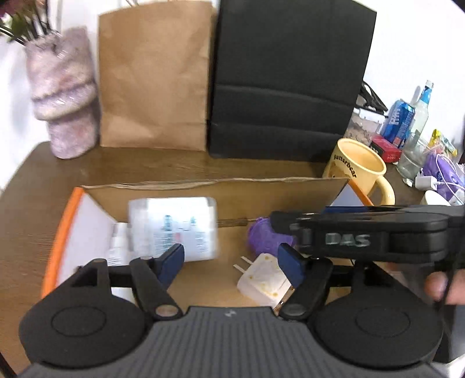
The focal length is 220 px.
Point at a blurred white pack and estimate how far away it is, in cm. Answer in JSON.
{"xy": [173, 228], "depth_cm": 19.5}
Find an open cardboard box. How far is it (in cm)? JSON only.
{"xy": [203, 184], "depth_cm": 22.0}
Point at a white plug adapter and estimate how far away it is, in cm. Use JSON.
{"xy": [263, 279], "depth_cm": 18.7}
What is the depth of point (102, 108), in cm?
34.2
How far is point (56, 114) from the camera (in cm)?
25.6
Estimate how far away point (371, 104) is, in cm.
34.3
